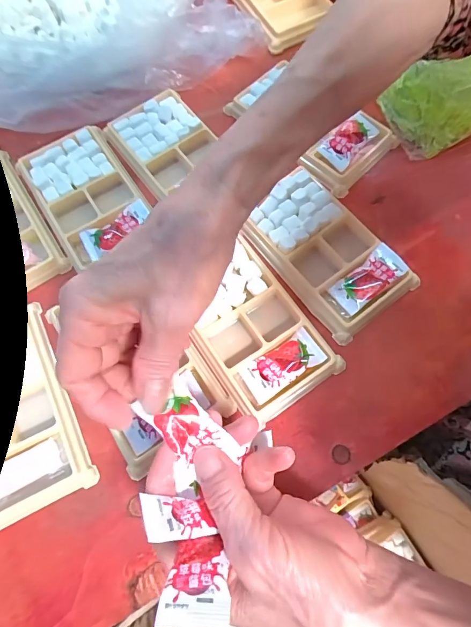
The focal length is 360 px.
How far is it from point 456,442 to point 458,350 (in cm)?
10.7

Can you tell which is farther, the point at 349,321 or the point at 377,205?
the point at 377,205

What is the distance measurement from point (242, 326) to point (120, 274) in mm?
129

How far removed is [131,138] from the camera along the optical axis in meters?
0.309

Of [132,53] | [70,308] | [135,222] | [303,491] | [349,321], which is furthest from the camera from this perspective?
[132,53]

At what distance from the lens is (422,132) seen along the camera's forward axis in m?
0.307

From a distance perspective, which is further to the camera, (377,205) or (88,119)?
(88,119)

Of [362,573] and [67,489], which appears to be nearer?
[362,573]

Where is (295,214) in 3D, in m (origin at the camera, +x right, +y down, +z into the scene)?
(0.048, -0.078, 0.283)

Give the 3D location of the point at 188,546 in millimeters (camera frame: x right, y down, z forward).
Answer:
(-21, 107, 163)

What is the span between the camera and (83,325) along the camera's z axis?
15.4cm

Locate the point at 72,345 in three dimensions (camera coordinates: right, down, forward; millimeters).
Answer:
(-72, 14, 158)

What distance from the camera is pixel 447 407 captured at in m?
0.241

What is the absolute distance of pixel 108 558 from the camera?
0.219 m

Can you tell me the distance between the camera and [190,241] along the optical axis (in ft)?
0.485

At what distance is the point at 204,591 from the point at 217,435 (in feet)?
0.215

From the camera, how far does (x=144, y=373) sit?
0.172 m

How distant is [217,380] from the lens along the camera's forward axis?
24.6 centimetres

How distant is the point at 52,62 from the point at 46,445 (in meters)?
0.319

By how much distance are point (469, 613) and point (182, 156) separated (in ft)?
1.149

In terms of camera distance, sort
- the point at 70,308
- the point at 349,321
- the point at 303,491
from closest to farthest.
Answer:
the point at 70,308, the point at 303,491, the point at 349,321

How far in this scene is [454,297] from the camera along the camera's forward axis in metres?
0.266

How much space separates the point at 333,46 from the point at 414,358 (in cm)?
19.7
